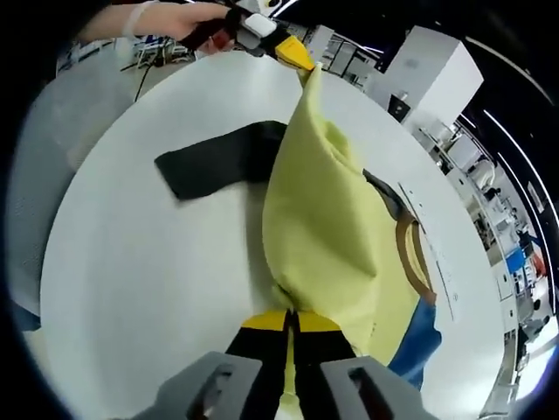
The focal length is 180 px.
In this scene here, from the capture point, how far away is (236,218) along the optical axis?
0.16 m

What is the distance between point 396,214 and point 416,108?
8.450ft

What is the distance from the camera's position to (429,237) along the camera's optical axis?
10.54 inches

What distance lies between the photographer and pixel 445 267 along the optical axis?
24.3 cm

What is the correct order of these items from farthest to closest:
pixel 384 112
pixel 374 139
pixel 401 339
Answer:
pixel 384 112 > pixel 374 139 > pixel 401 339

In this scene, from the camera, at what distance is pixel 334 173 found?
0.14 meters

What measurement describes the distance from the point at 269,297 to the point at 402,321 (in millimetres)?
151

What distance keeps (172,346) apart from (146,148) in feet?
0.75

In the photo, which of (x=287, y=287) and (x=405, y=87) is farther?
(x=405, y=87)

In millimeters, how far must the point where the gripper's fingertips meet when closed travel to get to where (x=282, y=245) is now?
45

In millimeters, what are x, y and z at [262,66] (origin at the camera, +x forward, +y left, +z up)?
(597, 119, 705)

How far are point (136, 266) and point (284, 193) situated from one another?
0.14 meters

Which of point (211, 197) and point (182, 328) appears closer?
point (182, 328)

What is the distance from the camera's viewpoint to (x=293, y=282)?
12.6 cm

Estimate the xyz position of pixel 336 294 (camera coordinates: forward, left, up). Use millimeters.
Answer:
(128, -35, -52)

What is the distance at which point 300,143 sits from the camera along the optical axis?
0.15 metres

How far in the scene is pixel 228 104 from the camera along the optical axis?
11.27 inches

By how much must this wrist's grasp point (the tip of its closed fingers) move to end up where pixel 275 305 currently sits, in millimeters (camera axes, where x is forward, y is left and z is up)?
(2, 22, -6)

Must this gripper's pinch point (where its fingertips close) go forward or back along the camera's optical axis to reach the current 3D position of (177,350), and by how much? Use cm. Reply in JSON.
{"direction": "back", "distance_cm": 3.8}

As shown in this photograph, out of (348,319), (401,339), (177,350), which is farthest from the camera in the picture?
(401,339)

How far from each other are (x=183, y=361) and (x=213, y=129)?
27.8cm

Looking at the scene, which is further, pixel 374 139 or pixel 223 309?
pixel 374 139

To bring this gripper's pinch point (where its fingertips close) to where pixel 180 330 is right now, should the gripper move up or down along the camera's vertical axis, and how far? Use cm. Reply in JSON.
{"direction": "down", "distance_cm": 1.9}

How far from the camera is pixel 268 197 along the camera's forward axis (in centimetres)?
16.0

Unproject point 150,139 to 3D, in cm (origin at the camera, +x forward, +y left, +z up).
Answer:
(18.3, 19.3, 11.9)

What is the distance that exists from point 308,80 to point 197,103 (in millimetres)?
237

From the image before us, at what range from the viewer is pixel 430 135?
5.367 feet
